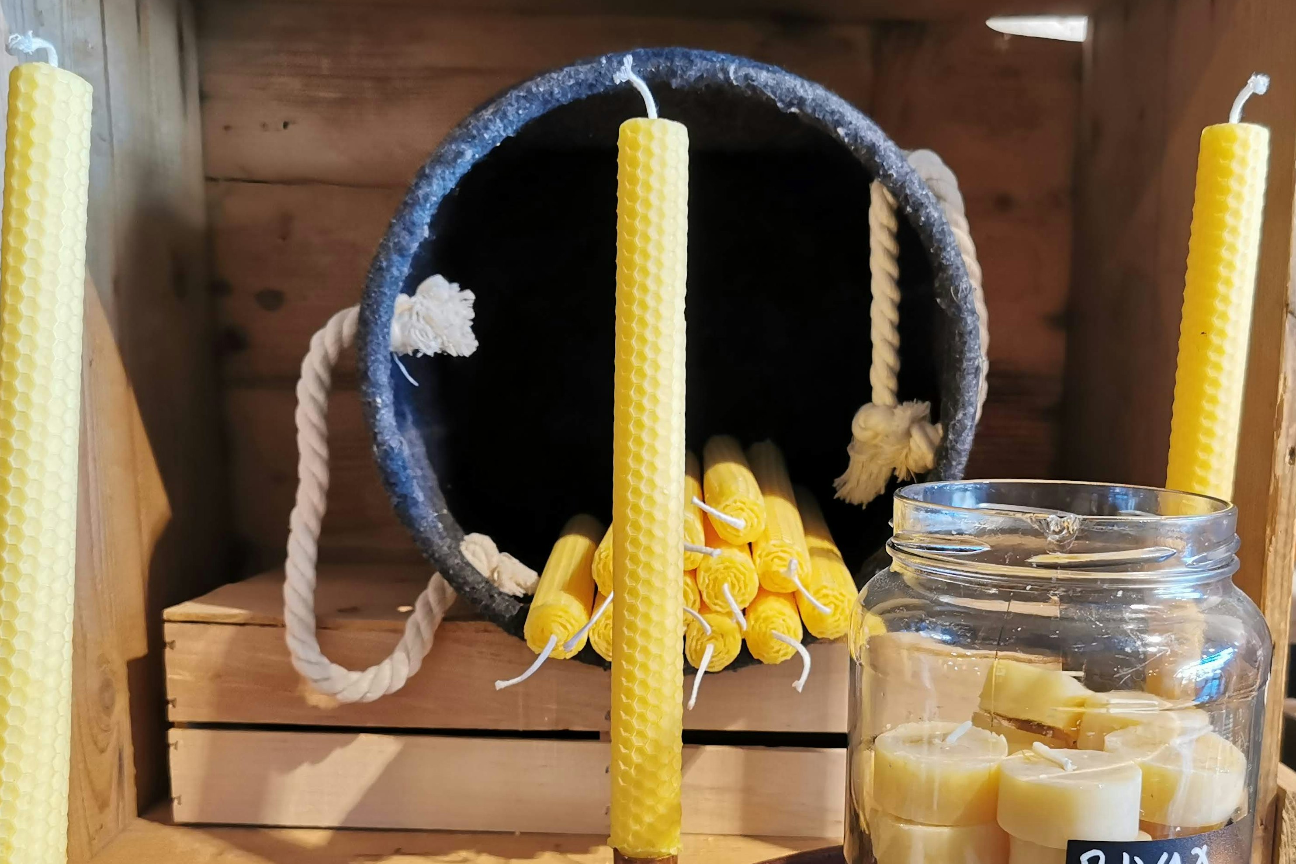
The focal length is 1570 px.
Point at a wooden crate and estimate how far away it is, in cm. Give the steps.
Location: (466, 726)
Edge pixels: (169, 696), (844, 761)
Apparent span = sqrt((844 - 169)^2 + (761 - 696)^2) = 678 px
Real span ≈ 27.5 cm
Distance from the camera = focal length * real span / apparent span = 1570 * 27.5 / 678 = 63.7 cm
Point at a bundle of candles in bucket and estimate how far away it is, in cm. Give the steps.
Location: (721, 577)
Edge pixels: (527, 614), (835, 546)
Apparent span = sqrt((835 - 527)^2 + (614 - 546)^2) = 315 px
Real span ≈ 11.3 cm
Distance from the camera = focal length * real span / apparent span = 1570 * 11.3 / 315 = 56.3 cm
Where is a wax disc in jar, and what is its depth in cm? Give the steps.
Location: (1069, 796)
Edge pixels: (998, 795), (1141, 796)
Apparent span = sqrt((1141 - 998)^2 + (796 - 795)^2) = 143 px
Real span ≈ 3.7 cm
Distance from the camera = focal length * real span / apparent span = 1570 * 3.7 / 143 = 40.6 cm
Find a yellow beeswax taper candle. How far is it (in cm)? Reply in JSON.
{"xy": [33, 484], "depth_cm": 42.0}
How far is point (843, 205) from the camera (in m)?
0.74
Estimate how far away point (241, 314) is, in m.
0.77
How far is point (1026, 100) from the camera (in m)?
0.78
